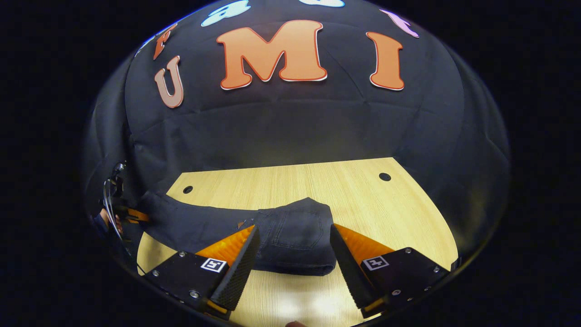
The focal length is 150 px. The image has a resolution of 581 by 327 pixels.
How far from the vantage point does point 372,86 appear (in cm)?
38.6

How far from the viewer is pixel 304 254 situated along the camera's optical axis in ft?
0.91

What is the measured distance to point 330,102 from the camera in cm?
44.8

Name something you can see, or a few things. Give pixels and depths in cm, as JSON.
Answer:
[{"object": "folded waist", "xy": [295, 236], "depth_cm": 32.2}]

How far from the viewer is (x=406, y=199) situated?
39.8cm

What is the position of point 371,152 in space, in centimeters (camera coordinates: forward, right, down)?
(61.2, 37.9, -7.7)

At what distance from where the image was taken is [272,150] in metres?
0.60

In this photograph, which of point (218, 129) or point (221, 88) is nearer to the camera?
point (221, 88)

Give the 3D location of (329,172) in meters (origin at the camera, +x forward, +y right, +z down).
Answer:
(0.585, 0.158, 0.025)

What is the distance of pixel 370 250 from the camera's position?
8.4 centimetres

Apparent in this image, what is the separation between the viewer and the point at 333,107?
463mm

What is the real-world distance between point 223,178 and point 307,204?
1.384 ft

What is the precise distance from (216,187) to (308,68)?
2.053ft

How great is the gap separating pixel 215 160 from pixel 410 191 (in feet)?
2.85

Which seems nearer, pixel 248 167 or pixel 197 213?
pixel 197 213

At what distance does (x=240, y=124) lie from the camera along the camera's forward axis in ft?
1.67

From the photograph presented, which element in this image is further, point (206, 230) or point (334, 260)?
point (206, 230)

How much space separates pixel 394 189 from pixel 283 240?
0.45 m
